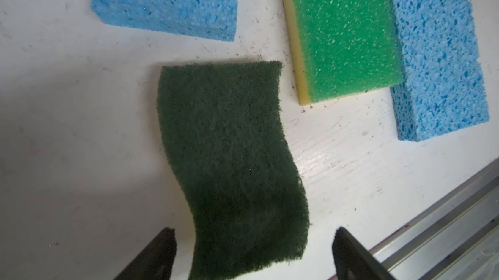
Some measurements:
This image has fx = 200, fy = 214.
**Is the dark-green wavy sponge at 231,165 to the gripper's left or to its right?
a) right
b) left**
b) left

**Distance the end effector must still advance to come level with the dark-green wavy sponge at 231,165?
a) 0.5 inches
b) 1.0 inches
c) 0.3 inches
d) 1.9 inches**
b) 1.0 inches

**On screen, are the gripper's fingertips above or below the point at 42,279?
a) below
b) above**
b) above

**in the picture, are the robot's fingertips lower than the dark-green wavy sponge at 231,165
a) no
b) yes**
b) yes

